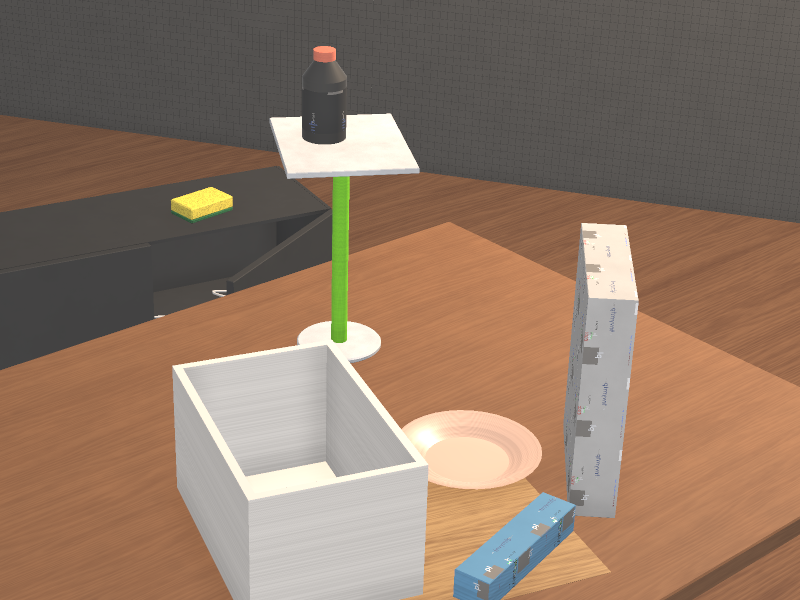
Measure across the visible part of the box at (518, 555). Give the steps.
Real size ≈ 5.7 cm
Edges: (498, 532), (531, 570)
Apparent size = √((531 - 498)² + (570 - 532)²) = 50 px
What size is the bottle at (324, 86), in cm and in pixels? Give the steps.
Real size ≈ 13.1 cm
Edges: (324, 46), (324, 144)
Apparent size = 144 - 46 = 98 px
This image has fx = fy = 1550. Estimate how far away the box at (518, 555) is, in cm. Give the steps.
Depth = focal length × real size / apparent size = 1550 × 5.7 / 50 = 176.7 cm
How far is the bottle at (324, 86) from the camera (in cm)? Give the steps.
Depth = focal length × real size / apparent size = 1550 × 13.1 / 98 = 207.2 cm
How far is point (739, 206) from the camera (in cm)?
440.4
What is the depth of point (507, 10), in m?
4.352
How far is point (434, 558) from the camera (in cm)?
178.9
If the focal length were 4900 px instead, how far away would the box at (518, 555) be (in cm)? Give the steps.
Depth = focal length × real size / apparent size = 4900 × 5.7 / 50 = 558.6 cm
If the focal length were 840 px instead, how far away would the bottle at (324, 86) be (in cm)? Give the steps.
Depth = focal length × real size / apparent size = 840 × 13.1 / 98 = 112.3 cm
